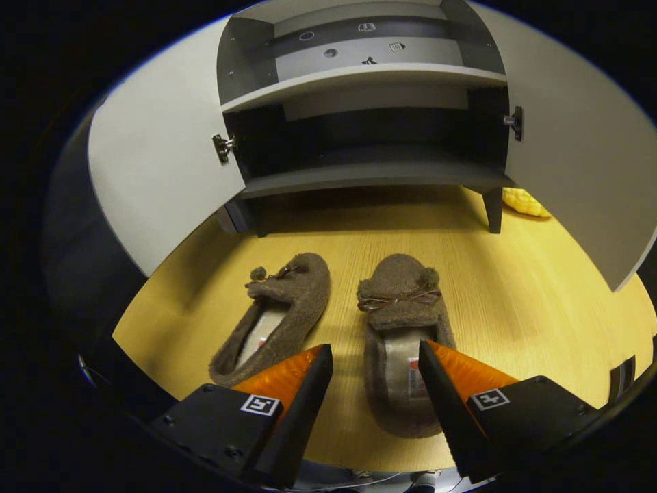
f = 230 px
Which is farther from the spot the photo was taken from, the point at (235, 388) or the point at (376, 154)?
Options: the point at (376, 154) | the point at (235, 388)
the point at (376, 154)
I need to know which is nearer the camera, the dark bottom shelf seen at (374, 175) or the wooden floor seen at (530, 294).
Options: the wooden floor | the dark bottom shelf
the wooden floor
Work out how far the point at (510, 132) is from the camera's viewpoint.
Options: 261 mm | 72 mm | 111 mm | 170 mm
170 mm
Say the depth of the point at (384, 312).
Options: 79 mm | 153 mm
153 mm
